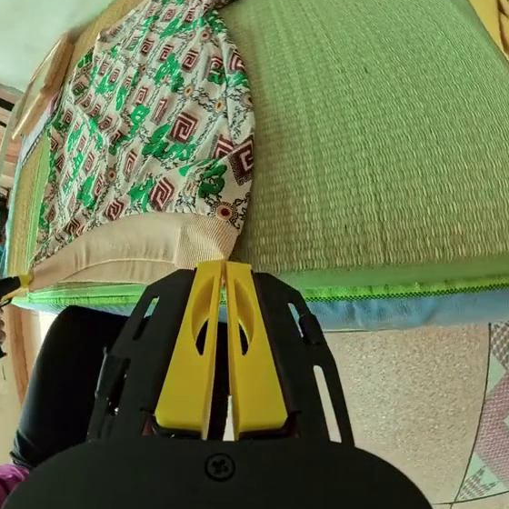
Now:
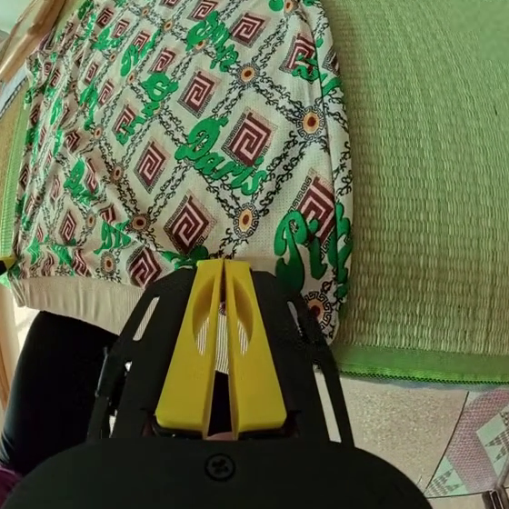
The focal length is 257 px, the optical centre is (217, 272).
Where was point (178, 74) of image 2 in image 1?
[150, 102]
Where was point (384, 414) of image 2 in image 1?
[399, 414]
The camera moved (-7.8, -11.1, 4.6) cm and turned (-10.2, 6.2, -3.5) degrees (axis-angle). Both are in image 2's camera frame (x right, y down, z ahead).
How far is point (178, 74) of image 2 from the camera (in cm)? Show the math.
In image 1: (150, 102)
Lens distortion: too large to triangulate
Depth by eye ≈ 22.9 cm
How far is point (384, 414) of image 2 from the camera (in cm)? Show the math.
In image 1: (399, 414)
Lens distortion: too large to triangulate
Depth by eye ≈ 56.9 cm
